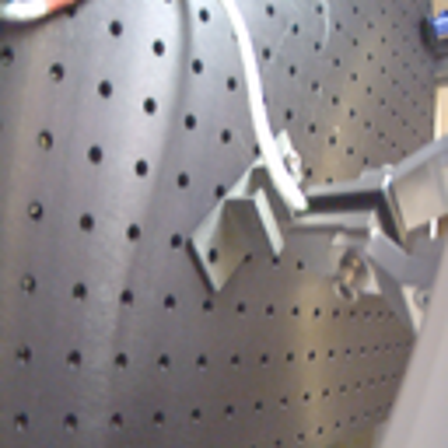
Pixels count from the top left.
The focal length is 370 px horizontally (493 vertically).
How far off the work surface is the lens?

It's 17.2 centimetres up.

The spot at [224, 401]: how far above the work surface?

Its height is 0.0 centimetres.

